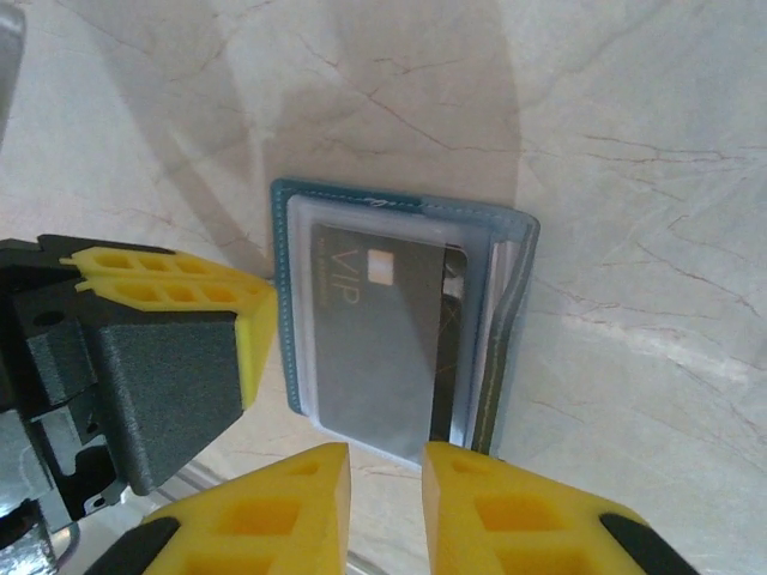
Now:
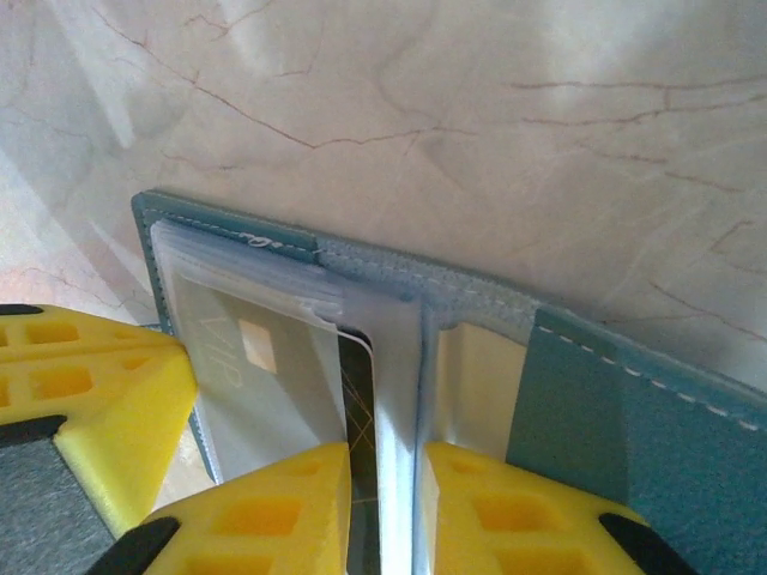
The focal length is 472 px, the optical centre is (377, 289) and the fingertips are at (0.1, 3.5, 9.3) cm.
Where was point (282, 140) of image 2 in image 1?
[429, 141]
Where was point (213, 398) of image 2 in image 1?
[326, 316]
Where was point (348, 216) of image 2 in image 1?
[464, 191]
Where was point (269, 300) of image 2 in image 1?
[399, 233]
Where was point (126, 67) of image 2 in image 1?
[313, 76]
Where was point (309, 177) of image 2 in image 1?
[443, 166]
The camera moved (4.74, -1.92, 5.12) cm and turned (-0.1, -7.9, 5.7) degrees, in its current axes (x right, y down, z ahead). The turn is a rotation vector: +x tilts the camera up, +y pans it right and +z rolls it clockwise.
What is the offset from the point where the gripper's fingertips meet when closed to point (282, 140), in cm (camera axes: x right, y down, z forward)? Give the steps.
Same point in image 1: (429, 141)
Lens distortion: small
With the camera's turn undone = (429, 141) rotated by (0.1, 7.9, -5.7) degrees = (481, 129)
Disparity in x = 481 − 282 = 199 px
Pixels from centre = 481 − 377 = 104 px
Depth = (focal length × move right − pixels from centre × move ahead) / disparity = (472 × 4.74 − 104 × 5.12) / 199 = (2237.28 − 532.48) / 199 = 1704.8 / 199 = 8.6 cm
Right of the camera = (x − centre x) × depth / focal length = (282 − 377) × 8.6 / 472 = -1.7 cm
Down from the camera = (y − centre y) × depth / focal length = (140 − 289) × 8.6 / 472 = -2.7 cm
Offset = (right, down, depth) − fingertips = (-1.7, -2.7, 8.6) − (0.1, 3.5, 9.3) = (-1.8, -6.2, -0.7) cm
Between the fingers? no
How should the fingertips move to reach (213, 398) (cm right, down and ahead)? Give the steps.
Same point in image 1: (326, 316)
Lens distortion: small
With the camera's turn undone = (326, 316) rotated by (0.1, 7.9, -5.7) degrees = (394, 317)
Disparity in x = 394 − 213 = 181 px
Pixels from centre = 394 − 377 = 17 px
Depth = (focal length × move right − pixels from centre × move ahead) / disparity = (472 × 4.74 − 17 × 5.12) / 181 = (2237.28 − 87.04) / 181 = 2150.24 / 181 = 11.9 cm
Right of the camera = (x − centre x) × depth / focal length = (213 − 377) × 11.9 / 472 = -4.1 cm
Down from the camera = (y − centre y) × depth / focal length = (398 − 289) × 11.9 / 472 = 2.7 cm
Offset = (right, down, depth) − fingertips = (-4.1, 2.7, 11.9) − (0.1, 3.5, 9.3) = (-4.2, -0.8, 2.6) cm
Between the fingers? no
